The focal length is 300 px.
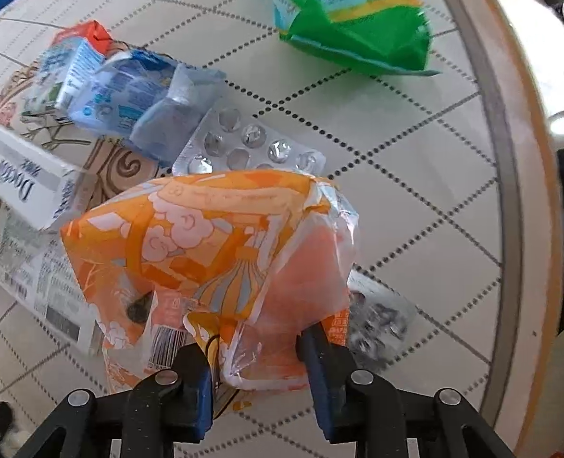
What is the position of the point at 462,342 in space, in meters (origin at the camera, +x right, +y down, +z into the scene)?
(0.110, 0.066, 0.145)

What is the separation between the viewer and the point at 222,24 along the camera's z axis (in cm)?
17.3

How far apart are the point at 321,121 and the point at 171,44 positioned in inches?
4.94

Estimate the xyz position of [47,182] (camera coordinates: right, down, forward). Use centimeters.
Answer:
(-15.1, -3.3, 14.6)

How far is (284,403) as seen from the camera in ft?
0.482

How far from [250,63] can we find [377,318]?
0.560ft

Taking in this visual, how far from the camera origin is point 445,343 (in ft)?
0.478

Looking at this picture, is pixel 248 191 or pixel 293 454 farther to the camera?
pixel 293 454

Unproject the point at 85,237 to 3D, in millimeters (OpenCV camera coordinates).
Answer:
(-69, 2, 89)

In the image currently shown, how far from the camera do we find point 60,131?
17.2cm

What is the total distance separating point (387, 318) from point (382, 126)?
109 mm

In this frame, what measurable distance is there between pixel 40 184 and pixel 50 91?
0.077 m

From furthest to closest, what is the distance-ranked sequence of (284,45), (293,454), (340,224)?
1. (284,45)
2. (293,454)
3. (340,224)

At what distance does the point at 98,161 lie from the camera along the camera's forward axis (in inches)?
6.57

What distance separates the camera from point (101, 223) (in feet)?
0.292

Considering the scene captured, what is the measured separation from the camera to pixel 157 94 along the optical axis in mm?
157

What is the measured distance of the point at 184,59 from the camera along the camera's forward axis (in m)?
0.172

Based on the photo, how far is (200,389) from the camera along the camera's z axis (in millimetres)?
70

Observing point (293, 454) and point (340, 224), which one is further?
point (293, 454)

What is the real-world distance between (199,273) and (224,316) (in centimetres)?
1.7

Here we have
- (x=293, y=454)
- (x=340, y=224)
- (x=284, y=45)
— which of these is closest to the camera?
(x=340, y=224)

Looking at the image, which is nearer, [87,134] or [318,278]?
[318,278]

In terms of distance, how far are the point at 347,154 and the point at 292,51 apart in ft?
0.260
